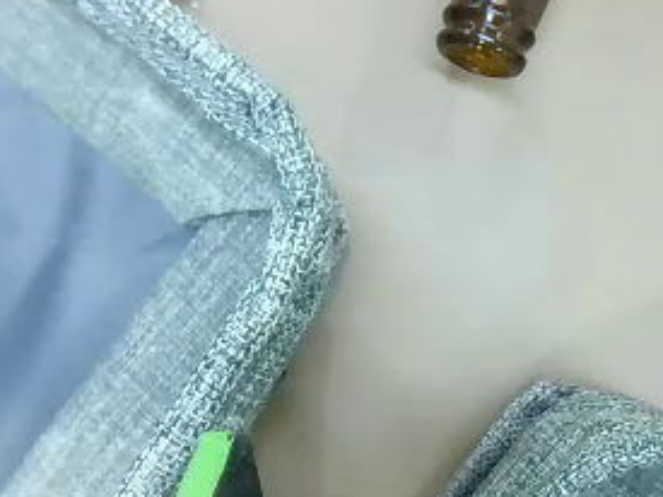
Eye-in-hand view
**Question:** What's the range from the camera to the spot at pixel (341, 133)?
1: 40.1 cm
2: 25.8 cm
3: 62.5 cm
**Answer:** 2

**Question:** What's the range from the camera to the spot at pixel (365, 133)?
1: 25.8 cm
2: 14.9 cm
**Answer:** 1

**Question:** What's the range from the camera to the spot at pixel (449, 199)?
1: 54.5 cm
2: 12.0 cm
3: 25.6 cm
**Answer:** 3

